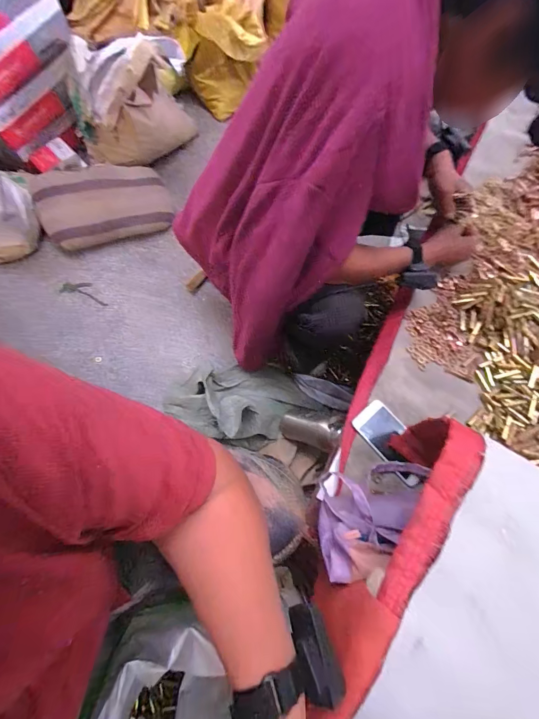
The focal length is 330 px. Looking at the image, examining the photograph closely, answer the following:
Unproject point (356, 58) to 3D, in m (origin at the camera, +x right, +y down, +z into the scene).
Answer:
(0.123, -0.424, 0.464)

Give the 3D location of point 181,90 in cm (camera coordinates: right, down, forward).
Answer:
(-34.1, -104.6, 128.1)

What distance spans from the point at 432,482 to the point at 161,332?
0.939 m

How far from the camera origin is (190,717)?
1.737 ft

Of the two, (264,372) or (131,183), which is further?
(131,183)

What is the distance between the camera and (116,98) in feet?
3.328

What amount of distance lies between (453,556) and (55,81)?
1.533m

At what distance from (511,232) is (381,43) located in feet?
1.660

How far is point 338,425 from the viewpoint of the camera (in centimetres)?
73.9

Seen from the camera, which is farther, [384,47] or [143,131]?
[143,131]

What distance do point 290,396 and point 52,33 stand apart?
125.0 centimetres

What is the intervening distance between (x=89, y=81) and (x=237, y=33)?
0.565 m

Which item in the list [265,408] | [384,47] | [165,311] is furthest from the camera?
[165,311]

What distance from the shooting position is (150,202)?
3.851 ft

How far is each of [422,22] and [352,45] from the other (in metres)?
0.101

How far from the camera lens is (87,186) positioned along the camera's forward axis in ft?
3.651

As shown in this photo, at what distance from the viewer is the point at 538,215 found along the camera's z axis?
750 millimetres

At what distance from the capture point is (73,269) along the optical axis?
1.142 metres

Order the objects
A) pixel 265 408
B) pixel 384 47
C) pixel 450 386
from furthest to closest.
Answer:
pixel 265 408, pixel 450 386, pixel 384 47

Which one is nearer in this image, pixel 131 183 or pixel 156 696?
pixel 156 696

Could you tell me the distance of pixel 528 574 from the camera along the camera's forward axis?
0.336 metres

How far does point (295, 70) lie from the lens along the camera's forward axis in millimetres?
481

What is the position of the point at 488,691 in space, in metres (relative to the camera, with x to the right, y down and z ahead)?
(0.201, 0.305, 0.303)
